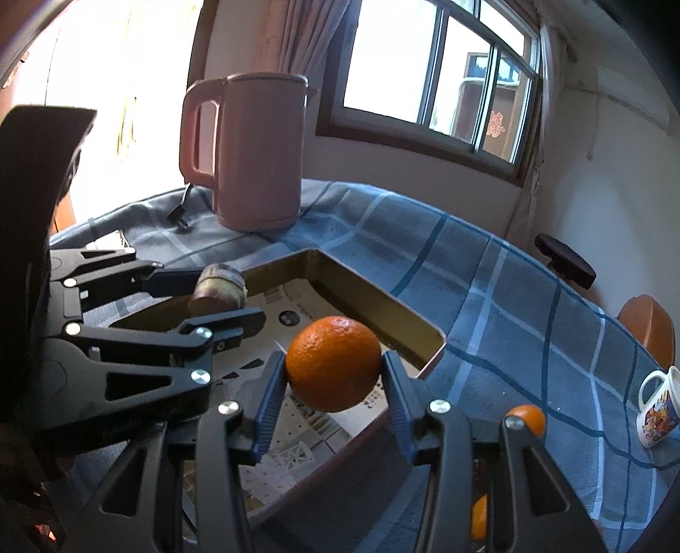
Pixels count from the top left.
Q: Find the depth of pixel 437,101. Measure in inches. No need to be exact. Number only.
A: 44
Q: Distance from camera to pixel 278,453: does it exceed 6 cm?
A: yep
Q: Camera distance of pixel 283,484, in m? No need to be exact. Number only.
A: 0.12
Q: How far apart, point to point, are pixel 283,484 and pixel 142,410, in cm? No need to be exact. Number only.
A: 10
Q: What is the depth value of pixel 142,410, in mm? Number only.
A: 61
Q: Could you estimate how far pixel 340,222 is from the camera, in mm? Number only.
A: 382
